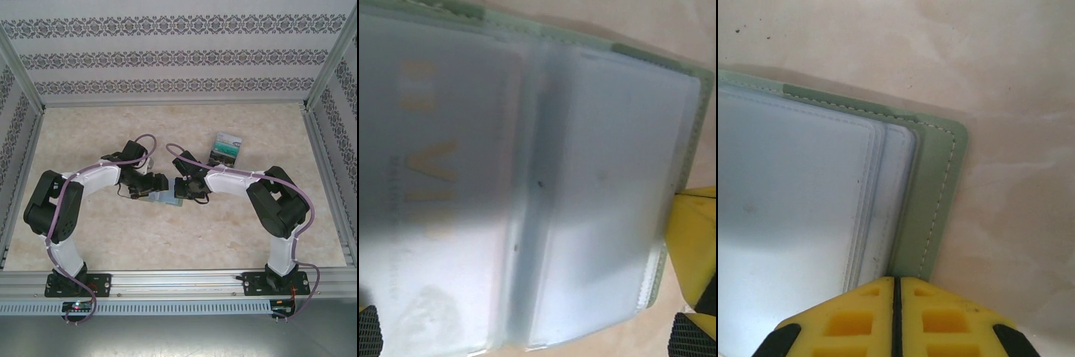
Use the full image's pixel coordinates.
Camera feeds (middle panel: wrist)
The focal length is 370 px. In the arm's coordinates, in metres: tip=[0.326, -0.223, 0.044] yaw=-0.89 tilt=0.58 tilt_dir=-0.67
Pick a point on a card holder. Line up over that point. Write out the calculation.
Card holder: at (603, 202)
Going straight down, the gripper lands at: (485, 286)
Error right in the picture: about 0.042 m
Error up in the picture: about 0.021 m
Picture right, in the arm's axes = (cos(yaw), sin(yaw)) = (cos(-0.89), sin(-0.89)) = (0.629, -0.777)
Picture up, in the arm's axes = (-sin(yaw), cos(yaw)) = (0.777, 0.629)
Move = error right * picture right + error up * picture up = 0.042 * (0.629, -0.777) + 0.021 * (0.777, 0.629) = (0.043, -0.019) m
Goal = tip + move = (0.326, -0.223) + (0.043, -0.019) = (0.369, -0.242) m
Length of the move = sqrt(0.043^2 + (-0.019)^2) = 0.047 m
Lined up already (within 0.02 m)? 0.047 >= 0.02, so no
